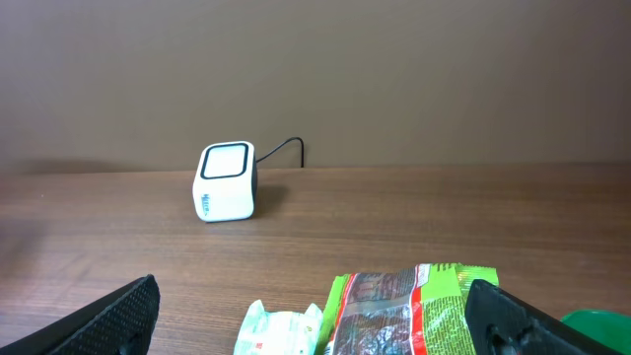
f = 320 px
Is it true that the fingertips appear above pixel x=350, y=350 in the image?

Yes.

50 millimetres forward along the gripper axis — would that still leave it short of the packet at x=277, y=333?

Yes.

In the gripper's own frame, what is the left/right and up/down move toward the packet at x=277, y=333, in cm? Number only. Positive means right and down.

-3.0, 15.7

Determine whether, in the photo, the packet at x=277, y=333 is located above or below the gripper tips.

Below.

